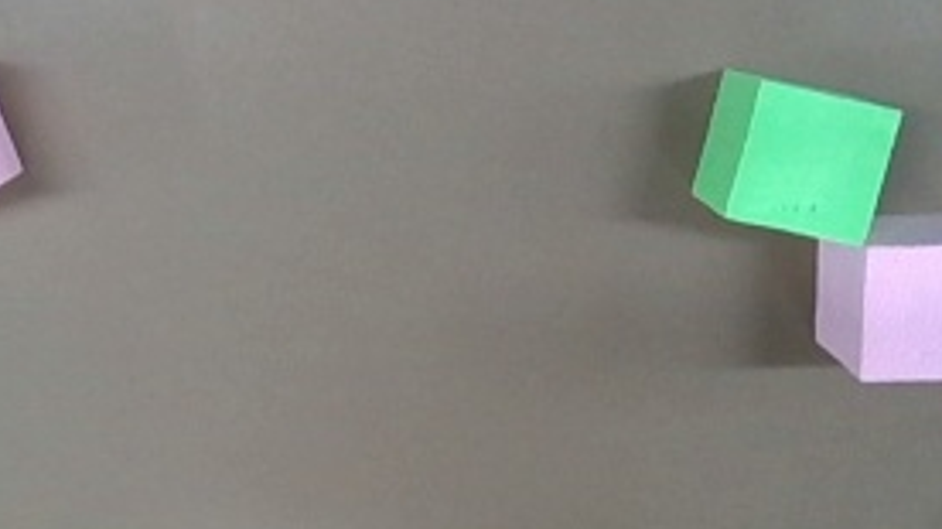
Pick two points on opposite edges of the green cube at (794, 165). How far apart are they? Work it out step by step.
Actual span ≈ 6.0 cm
Opposite edges: (780, 230), (812, 90)
Span in the image = sqrt((812 - 780)^2 + (230 - 90)^2) = 144 px
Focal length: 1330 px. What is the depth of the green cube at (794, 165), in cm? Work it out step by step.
Distance = focal length * actual span / span in the image = 1330 * 6.0 / 144 = 55.4 cm
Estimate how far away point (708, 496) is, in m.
0.648
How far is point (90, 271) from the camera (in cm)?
63.5
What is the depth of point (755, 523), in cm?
65.0
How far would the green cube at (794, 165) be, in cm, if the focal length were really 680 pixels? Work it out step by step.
Distance = focal length * actual span / span in the image = 680 * 6.0 / 144 = 28.3 cm
